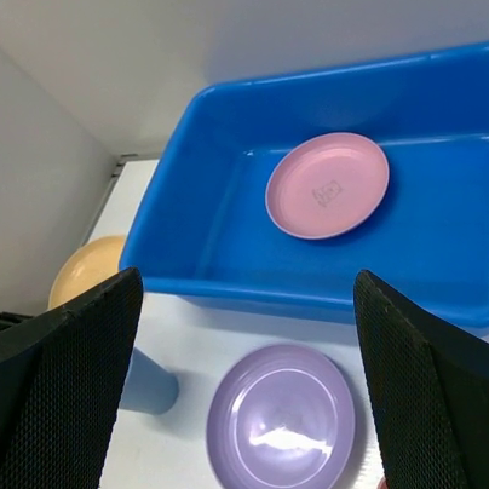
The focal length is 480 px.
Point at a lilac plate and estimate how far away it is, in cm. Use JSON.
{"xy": [282, 421], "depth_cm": 59.5}
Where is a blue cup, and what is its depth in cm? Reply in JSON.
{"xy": [150, 390], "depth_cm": 62.6}
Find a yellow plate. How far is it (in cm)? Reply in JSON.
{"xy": [93, 263], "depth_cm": 91.0}
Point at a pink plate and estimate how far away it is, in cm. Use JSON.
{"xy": [328, 185], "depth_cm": 75.3}
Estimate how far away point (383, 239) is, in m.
0.672
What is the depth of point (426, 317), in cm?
10.2
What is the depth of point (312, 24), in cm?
65.1
